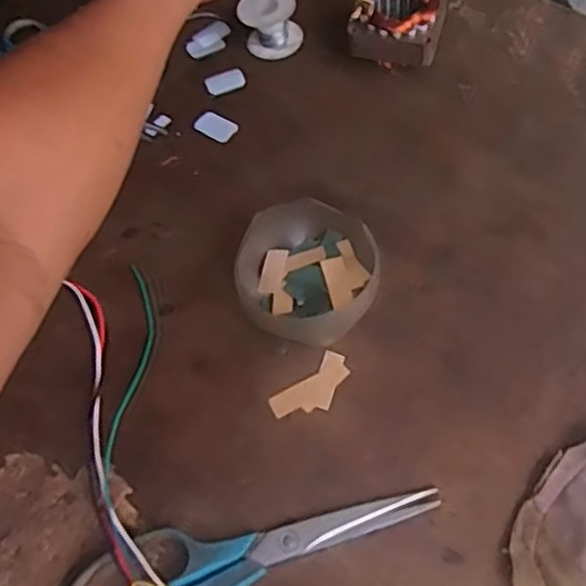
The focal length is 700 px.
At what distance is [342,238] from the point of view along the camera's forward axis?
486mm

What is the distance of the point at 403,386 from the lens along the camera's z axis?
45.6cm

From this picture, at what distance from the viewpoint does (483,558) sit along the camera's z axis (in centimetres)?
40.5

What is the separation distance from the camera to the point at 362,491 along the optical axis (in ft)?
1.411

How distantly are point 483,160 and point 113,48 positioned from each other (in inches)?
11.96

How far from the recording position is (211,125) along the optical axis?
575 millimetres

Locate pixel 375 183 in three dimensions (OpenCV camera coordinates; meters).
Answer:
(0.064, -0.085, 0.532)

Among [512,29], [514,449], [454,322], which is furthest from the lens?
[512,29]

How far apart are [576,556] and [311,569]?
5.63 inches

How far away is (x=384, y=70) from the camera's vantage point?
23.24 inches

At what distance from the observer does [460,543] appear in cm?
41.0

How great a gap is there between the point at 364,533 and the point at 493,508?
7.4 centimetres

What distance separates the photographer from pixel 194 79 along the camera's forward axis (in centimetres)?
59.8

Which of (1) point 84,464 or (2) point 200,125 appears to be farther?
(2) point 200,125

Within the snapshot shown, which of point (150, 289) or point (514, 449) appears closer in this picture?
point (514, 449)

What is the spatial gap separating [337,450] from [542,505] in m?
0.121

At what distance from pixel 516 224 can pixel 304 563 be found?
0.893 ft

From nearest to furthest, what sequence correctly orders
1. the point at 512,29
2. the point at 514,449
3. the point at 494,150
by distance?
the point at 514,449 < the point at 494,150 < the point at 512,29

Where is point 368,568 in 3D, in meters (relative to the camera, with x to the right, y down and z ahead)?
(0.043, 0.148, 0.411)

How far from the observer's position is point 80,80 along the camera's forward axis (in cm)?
34.6

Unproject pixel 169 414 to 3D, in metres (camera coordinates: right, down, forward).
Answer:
(-0.075, 0.072, 0.456)

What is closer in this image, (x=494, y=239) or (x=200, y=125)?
(x=494, y=239)

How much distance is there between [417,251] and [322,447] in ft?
0.489
